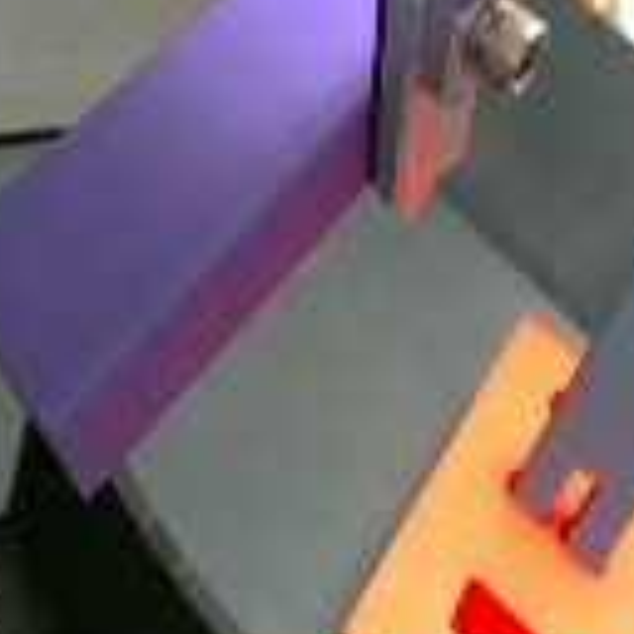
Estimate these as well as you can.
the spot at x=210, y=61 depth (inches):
4.8
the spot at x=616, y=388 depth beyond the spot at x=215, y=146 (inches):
6.7
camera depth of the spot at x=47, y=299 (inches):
4.1
